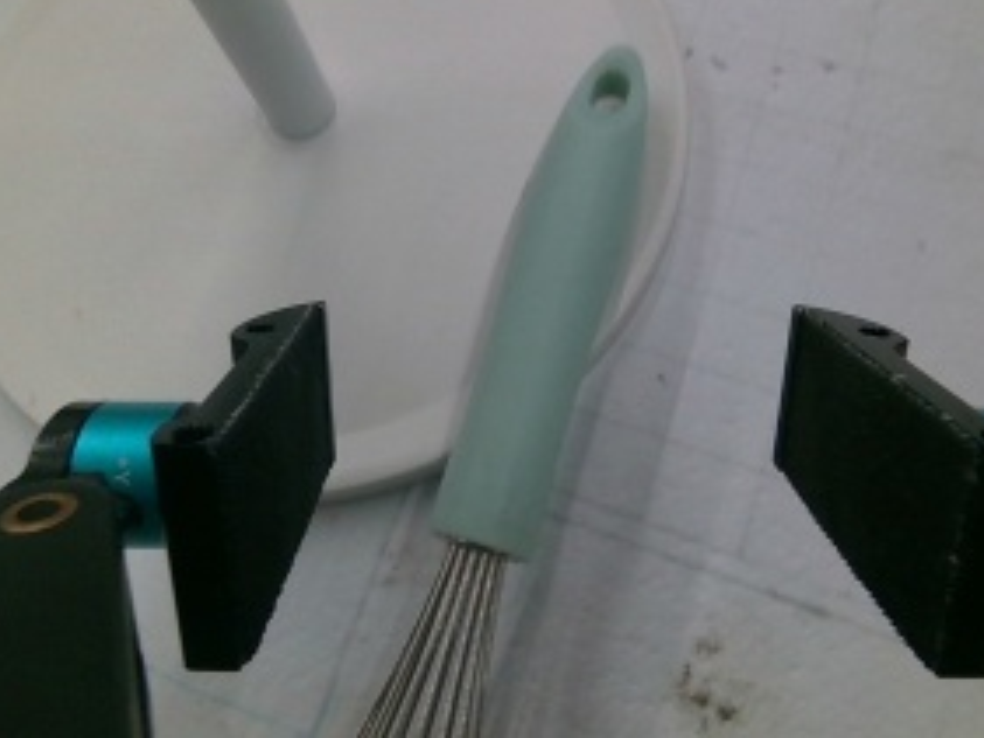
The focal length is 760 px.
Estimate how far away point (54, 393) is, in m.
0.19
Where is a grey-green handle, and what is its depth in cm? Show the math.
Position in the image: (579, 204)
Edge pixels: (502, 282), (602, 312)
Apparent size = sqrt((602 - 502)^2 + (312 - 282)^2) = 104 px
Real size: about 2.3 cm
Distance = focal length * real size / apparent size = 760 * 2.3 / 104 = 16.8 cm
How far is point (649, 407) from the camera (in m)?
0.19
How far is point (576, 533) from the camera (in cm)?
17.8
